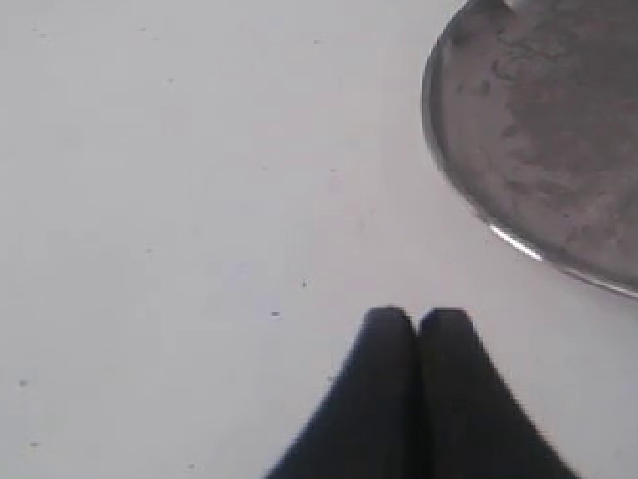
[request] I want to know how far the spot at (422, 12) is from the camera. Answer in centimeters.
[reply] 46.4 cm
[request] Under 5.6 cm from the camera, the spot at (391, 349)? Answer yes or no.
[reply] no
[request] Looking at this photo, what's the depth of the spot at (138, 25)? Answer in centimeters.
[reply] 51.0 cm
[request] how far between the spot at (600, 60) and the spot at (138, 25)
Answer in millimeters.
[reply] 251 mm
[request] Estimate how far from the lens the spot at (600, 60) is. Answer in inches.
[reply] 15.5 in
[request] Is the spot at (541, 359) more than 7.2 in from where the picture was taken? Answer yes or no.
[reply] yes
